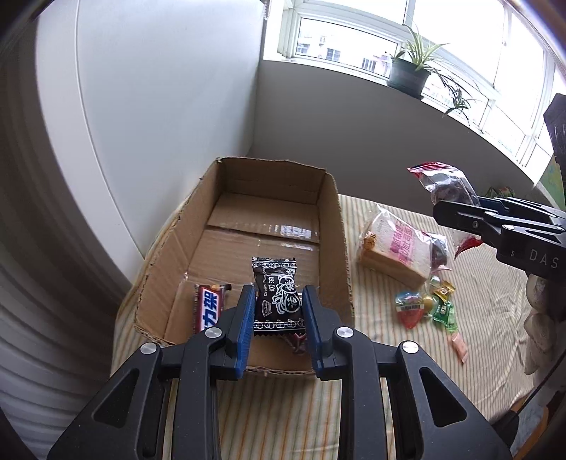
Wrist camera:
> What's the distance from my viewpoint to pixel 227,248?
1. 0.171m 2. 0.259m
2.
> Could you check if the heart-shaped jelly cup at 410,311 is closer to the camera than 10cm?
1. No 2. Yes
1.
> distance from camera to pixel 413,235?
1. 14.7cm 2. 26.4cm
2.
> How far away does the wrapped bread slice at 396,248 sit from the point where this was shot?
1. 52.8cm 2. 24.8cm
2.
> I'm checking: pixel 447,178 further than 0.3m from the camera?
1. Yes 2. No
2.
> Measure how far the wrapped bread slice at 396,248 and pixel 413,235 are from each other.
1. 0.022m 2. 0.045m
2.
